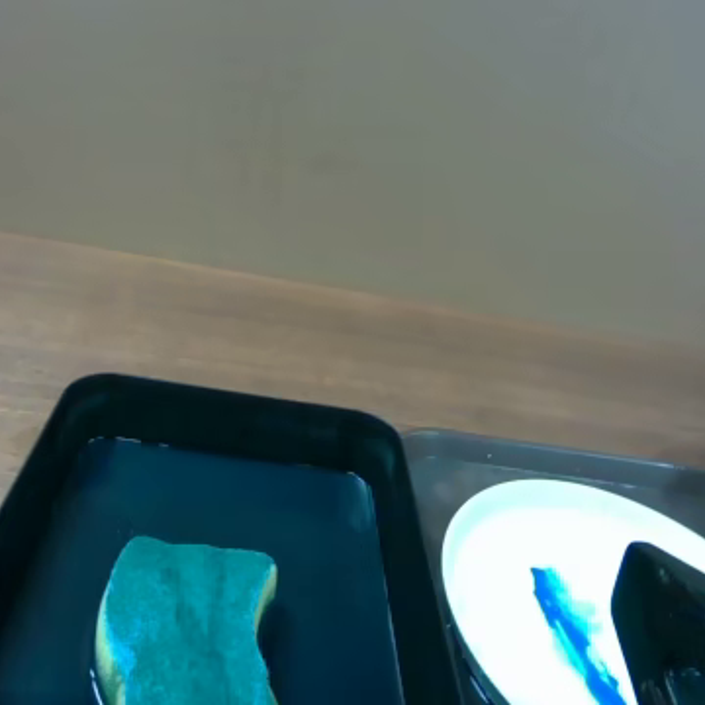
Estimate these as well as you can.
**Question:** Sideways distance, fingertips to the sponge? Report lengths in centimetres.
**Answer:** 4.3 to the left

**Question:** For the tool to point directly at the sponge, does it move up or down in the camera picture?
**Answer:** down

